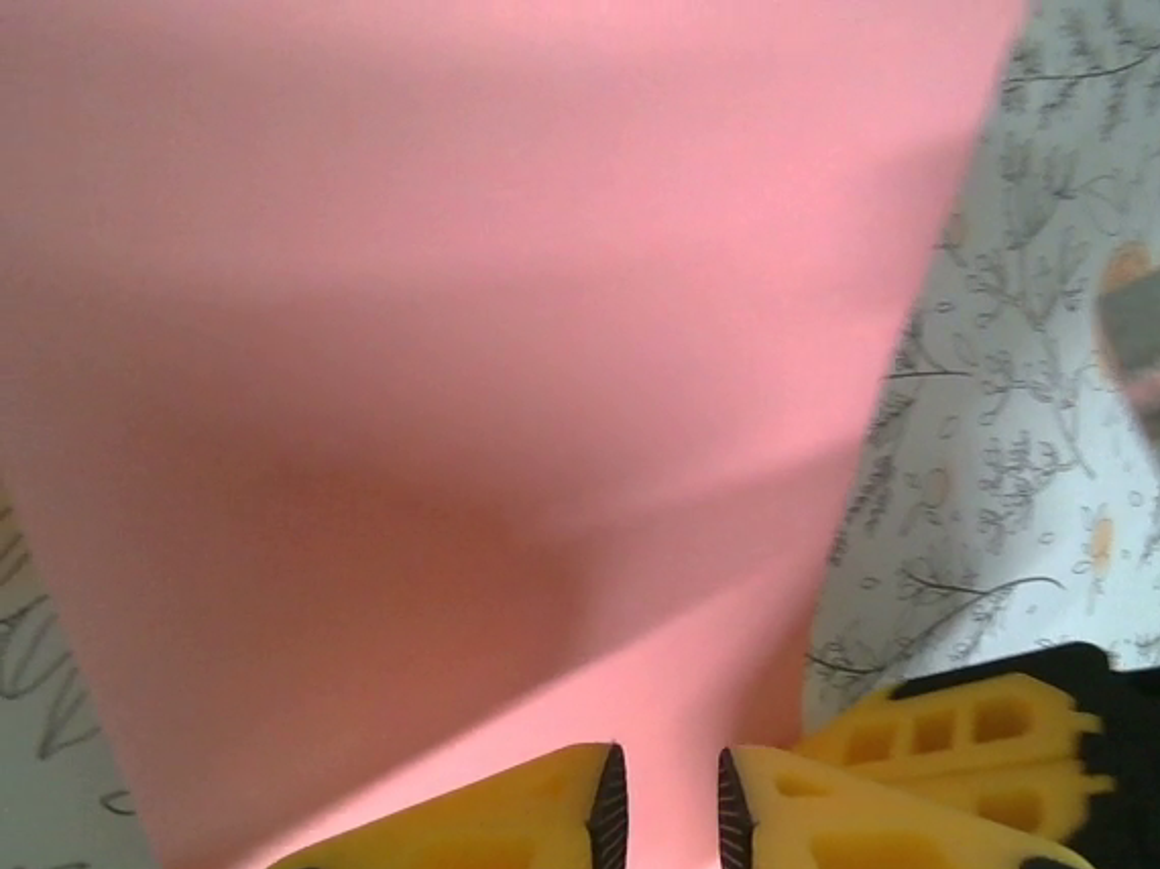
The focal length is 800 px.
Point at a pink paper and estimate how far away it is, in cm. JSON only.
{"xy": [450, 336], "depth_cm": 9.4}
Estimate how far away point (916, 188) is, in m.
0.155
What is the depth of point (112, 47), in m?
0.072
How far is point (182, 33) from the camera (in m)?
0.075
